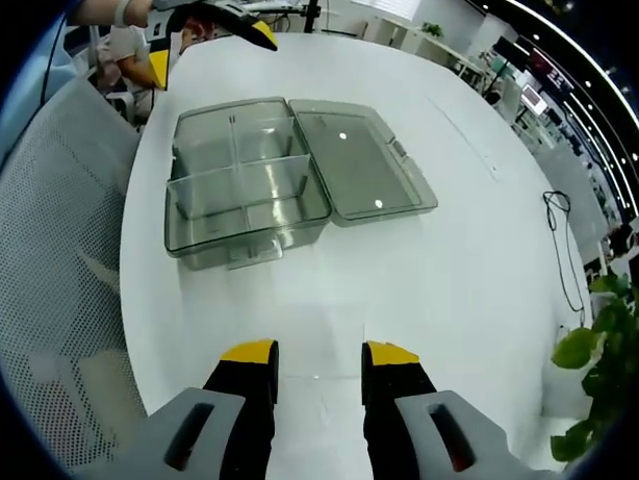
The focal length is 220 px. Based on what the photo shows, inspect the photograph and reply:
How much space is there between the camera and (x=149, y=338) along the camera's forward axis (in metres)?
0.125

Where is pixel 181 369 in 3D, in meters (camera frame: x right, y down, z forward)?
(-0.106, 0.098, 0.123)

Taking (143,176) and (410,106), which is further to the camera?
(410,106)

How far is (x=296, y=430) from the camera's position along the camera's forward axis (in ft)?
0.391

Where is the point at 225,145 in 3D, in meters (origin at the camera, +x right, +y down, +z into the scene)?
(-0.106, -0.107, 0.216)

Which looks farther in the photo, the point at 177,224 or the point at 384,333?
the point at 384,333

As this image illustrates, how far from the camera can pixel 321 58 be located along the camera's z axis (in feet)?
1.270

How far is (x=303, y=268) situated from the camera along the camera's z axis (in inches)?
6.96

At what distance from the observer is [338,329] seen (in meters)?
0.161

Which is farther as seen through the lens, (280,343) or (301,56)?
(301,56)

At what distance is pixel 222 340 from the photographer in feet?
0.460

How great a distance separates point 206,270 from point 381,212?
0.492 feet

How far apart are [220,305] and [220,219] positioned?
0.075m

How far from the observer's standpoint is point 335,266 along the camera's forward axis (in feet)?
0.599

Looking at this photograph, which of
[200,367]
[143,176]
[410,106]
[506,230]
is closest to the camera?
[200,367]

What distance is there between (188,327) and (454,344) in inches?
9.37

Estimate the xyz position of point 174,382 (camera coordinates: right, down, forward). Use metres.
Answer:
(-0.113, 0.110, 0.116)

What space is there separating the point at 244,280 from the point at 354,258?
94mm

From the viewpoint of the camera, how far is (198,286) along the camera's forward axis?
0.503 feet

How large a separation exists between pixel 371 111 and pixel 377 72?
299 mm

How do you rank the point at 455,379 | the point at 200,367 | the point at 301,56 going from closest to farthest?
1. the point at 200,367
2. the point at 455,379
3. the point at 301,56

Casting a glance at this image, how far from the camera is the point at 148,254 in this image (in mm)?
153

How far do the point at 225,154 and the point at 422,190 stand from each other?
210 mm
